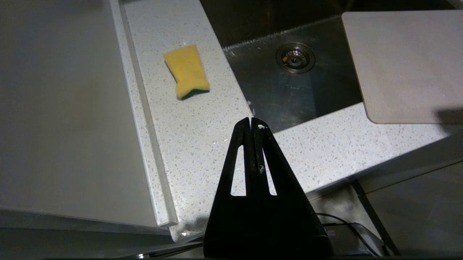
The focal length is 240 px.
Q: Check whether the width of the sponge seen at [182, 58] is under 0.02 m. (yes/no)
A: no
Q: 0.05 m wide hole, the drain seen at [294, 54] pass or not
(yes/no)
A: no
